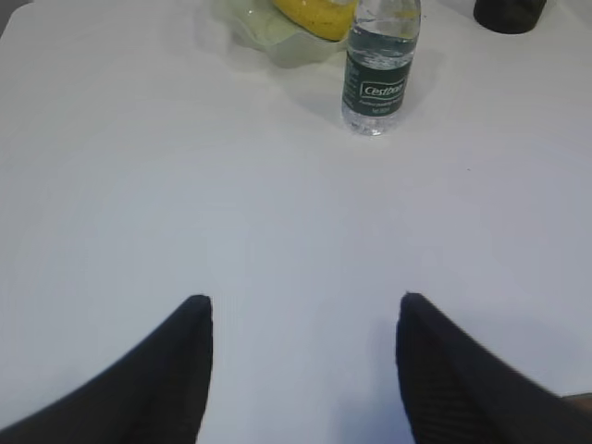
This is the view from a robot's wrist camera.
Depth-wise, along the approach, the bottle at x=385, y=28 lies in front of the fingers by 29.8 centimetres.
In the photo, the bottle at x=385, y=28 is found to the right of the gripper.
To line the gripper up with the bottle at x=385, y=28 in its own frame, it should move 6.8 centimetres to the right and 7.5 centimetres up.
